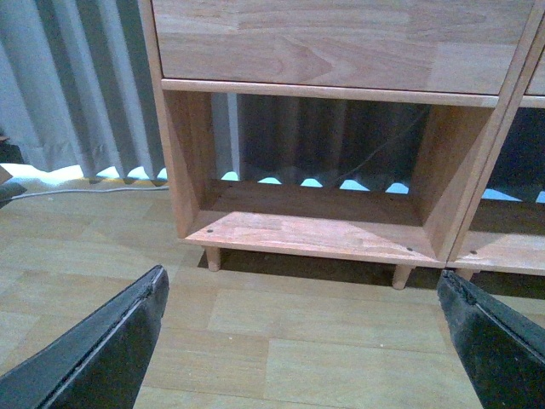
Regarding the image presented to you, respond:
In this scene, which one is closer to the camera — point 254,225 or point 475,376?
point 475,376

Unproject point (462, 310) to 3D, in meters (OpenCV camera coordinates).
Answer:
(0.051, 0.027, 0.090)

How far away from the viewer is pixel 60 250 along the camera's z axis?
96.3cm

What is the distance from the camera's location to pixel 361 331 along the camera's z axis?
735 millimetres

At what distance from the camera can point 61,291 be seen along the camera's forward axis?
83.5 centimetres

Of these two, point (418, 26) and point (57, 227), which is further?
point (57, 227)

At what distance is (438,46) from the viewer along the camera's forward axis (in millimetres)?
497

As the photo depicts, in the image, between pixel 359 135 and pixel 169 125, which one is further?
pixel 359 135

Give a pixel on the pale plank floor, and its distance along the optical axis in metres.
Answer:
[86, 221], 1.069 metres

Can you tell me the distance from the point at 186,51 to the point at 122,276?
597 mm

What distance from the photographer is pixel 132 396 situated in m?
0.084

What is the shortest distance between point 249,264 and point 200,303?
0.169 meters

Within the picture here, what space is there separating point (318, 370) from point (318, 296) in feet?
0.626

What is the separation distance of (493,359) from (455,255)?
717 mm

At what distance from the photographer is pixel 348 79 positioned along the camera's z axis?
535mm

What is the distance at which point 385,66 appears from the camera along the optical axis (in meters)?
0.518

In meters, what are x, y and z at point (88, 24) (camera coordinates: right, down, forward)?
(-0.493, -0.495, 0.902)

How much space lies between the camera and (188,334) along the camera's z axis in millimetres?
721
